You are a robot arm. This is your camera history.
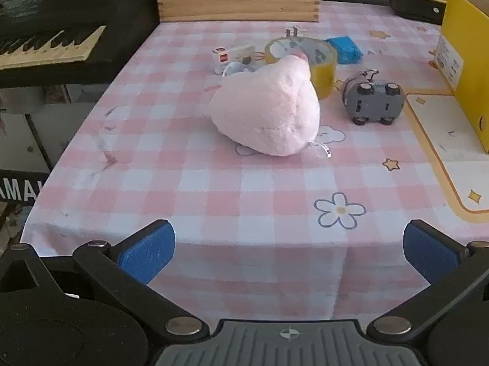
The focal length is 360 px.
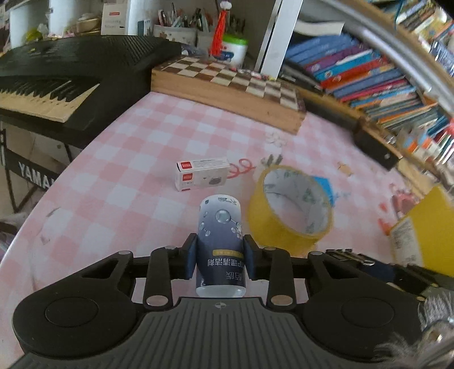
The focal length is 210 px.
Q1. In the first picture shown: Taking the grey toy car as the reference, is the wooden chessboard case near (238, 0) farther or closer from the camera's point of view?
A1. Farther.

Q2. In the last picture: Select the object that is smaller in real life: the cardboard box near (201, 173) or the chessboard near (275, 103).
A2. The cardboard box.

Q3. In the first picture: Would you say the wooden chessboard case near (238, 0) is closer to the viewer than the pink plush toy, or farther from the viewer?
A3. Farther.

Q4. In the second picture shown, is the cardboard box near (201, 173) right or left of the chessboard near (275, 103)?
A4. Left.

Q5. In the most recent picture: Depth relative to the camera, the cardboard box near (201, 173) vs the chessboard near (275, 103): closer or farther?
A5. Closer.

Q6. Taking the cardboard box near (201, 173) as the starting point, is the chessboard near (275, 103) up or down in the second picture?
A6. Up.

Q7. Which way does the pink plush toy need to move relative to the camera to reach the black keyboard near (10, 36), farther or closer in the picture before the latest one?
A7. Farther.

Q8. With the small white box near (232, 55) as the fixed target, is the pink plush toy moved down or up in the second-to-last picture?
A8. Up.

